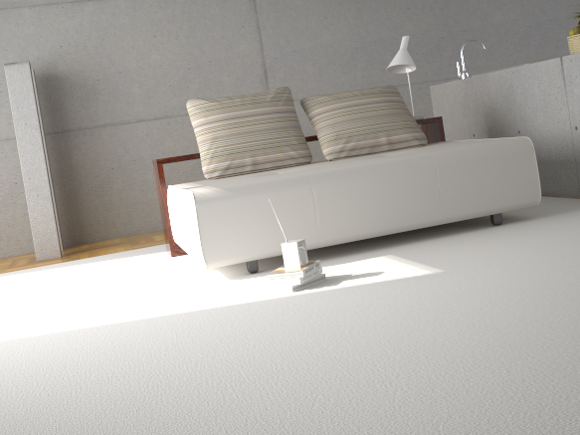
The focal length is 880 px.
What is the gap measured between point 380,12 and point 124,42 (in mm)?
2666

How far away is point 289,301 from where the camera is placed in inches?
161

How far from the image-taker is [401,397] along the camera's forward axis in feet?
8.01

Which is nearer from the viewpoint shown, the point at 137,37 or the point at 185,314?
the point at 185,314

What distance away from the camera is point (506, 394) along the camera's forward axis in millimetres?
2311

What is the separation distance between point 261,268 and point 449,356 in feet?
8.52

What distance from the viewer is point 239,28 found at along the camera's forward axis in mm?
8898

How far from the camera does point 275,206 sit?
5011mm

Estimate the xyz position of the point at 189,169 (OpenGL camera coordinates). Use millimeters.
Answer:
(-995, 480, -8876)

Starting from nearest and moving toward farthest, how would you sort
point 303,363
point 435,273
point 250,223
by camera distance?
point 303,363
point 435,273
point 250,223

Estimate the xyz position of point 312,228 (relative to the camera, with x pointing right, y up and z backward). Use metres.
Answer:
(0.13, -0.06, -5.06)

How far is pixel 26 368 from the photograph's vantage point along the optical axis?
3.61m

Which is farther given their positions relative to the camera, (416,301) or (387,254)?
(387,254)

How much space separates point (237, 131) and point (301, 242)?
2.06 metres

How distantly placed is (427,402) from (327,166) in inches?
129

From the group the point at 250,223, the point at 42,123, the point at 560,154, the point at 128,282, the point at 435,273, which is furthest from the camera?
the point at 42,123

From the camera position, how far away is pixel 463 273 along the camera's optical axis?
13.3 ft

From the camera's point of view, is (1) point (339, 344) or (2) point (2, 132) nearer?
(1) point (339, 344)

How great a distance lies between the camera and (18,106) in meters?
7.59

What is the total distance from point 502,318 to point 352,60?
21.0 feet

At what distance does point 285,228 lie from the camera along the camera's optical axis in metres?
5.03

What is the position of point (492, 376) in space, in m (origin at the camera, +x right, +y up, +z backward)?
(0.57, -0.45, -2.48)

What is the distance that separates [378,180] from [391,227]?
0.29 m
